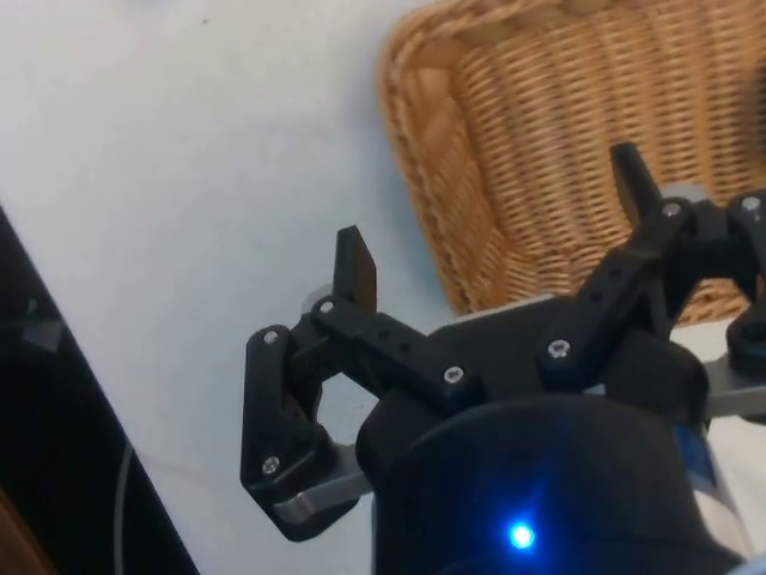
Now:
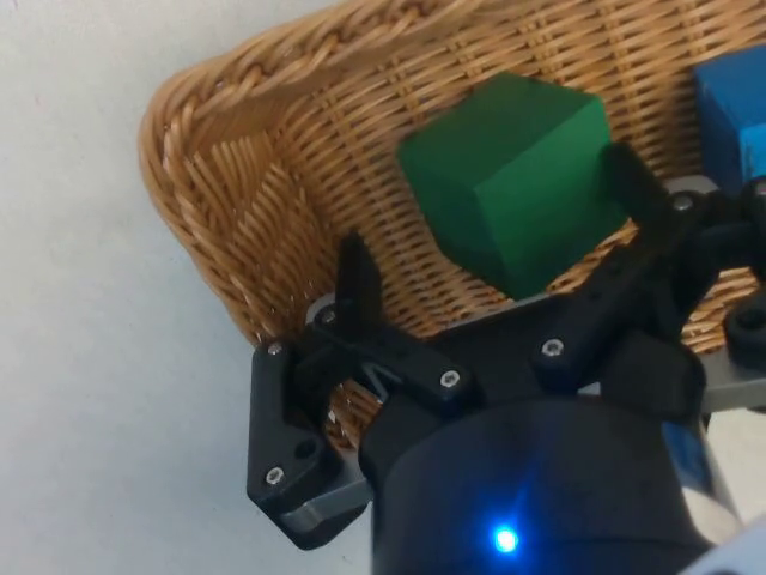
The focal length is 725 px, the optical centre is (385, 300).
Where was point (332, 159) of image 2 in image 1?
[490, 98]
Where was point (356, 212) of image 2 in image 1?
[499, 145]
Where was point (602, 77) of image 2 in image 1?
[701, 55]
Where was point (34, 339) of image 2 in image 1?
[231, 224]
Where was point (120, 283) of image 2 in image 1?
[307, 185]
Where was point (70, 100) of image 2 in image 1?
[309, 36]
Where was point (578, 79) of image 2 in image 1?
[683, 55]
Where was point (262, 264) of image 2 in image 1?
[434, 163]
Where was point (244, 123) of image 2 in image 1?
[442, 57]
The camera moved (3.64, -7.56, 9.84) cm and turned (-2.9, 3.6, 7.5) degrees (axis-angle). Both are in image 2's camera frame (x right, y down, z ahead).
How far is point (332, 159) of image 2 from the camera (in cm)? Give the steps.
Same point in image 1: (490, 98)
Lens distortion: small
Without the rotation = (490, 98) rotated by (2.9, -3.6, -7.5) degrees = (415, 50)
Shift in y = 50 − 159 = -109 px
Pixels from centre = 50 − 300 = -250 px
Depth = (focal length × move down − pixels from centre × move ahead) / shift = (725 × (-7.56) − (-250) × 9.84) / (-109) = (-5481 − (-2460)) / (-109) = -3021 / (-109) = 27.7 cm
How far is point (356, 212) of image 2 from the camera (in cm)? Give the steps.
Same point in image 1: (499, 145)
Lens distortion: small
Without the rotation = (499, 145) rotated by (2.9, -3.6, -7.5) degrees = (430, 97)
Shift in y = 97 − 212 = -115 px
Pixels from centre = 97 − 300 = -203 px
Depth = (focal length × move down − pixels from centre × move ahead) / shift = (725 × (-7.56) − (-203) × 9.84) / (-115) = (-5481 − (-1997.52)) / (-115) = -3483.48 / (-115) = 30.3 cm
